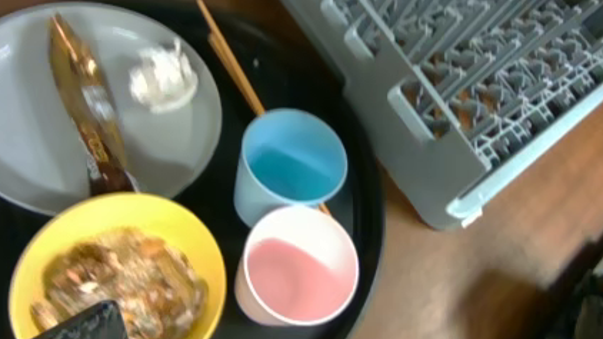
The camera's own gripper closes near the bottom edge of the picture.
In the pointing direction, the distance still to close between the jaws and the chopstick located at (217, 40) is 36.4 cm.
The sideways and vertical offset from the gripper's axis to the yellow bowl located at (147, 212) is 14.3 cm left and 10.1 cm down.
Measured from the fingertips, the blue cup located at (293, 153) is 28.0 cm away.
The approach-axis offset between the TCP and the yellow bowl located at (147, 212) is 20.2 cm.
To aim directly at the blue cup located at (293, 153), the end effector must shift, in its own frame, down.
